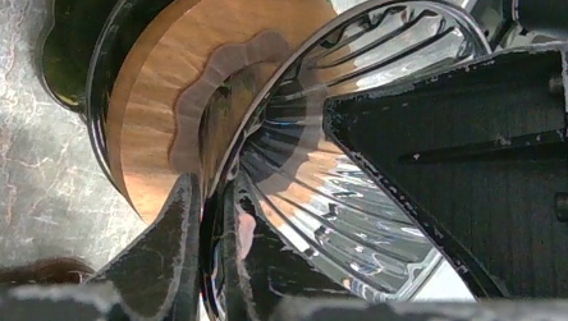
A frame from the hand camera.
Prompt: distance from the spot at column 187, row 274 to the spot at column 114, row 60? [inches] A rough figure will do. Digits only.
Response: 4

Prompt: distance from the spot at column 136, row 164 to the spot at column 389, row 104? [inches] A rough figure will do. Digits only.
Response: 3

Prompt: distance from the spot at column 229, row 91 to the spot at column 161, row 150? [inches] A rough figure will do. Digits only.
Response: 1

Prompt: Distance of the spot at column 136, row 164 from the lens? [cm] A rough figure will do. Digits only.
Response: 17

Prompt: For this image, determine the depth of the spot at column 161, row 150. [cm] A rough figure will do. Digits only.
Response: 17

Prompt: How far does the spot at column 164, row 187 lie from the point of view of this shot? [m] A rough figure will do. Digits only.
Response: 0.17

